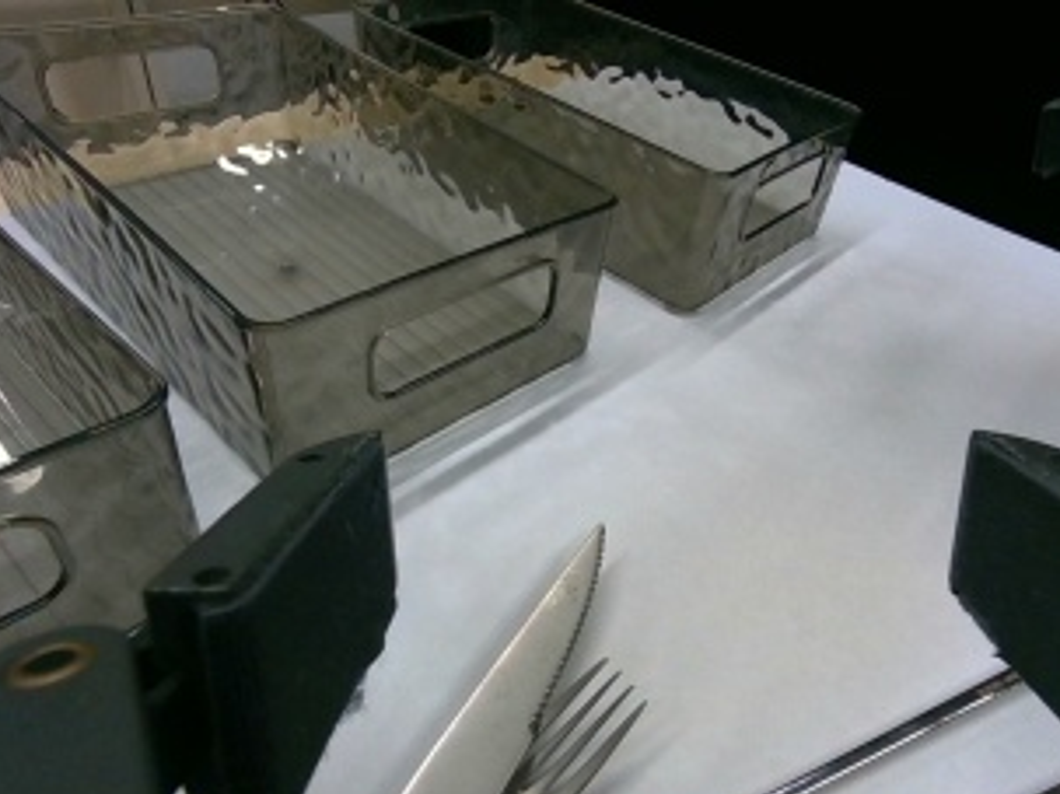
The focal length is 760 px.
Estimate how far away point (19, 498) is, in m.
0.166
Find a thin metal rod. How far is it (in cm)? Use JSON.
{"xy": [995, 687], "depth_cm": 24.7}
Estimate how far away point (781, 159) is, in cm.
36.6
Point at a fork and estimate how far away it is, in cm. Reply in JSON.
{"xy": [568, 757], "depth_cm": 21.0}
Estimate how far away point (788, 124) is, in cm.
45.7
